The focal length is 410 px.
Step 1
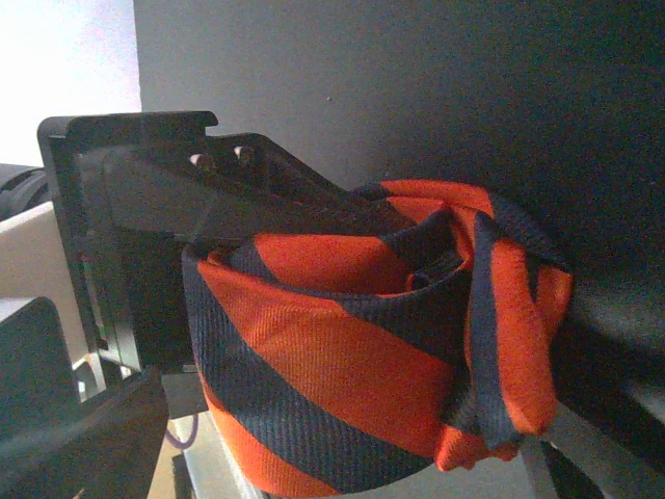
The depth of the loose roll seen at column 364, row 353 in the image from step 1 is 0.080 m.
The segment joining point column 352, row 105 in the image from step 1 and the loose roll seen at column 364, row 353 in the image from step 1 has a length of 0.104 m.
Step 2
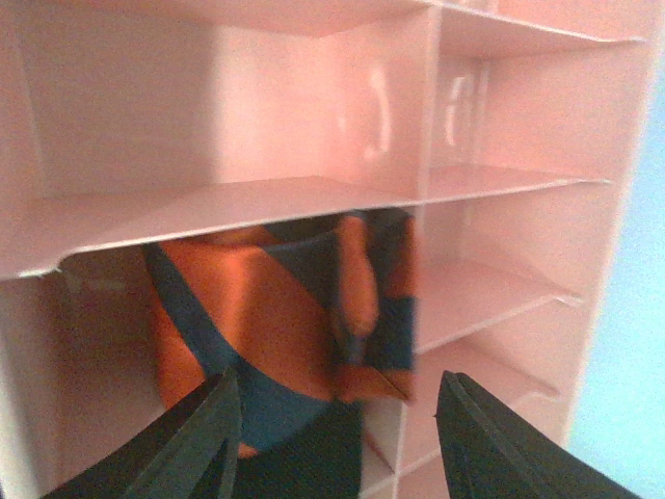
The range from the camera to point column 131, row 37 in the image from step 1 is 0.622 m.
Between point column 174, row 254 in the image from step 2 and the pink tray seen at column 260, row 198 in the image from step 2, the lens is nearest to point column 174, row 254 in the image from step 2.
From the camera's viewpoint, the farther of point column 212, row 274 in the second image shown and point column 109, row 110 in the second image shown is point column 109, row 110 in the second image shown.
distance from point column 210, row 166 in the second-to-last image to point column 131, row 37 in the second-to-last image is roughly 0.644 m
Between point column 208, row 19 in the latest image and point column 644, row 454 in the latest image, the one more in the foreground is point column 208, row 19 in the latest image.
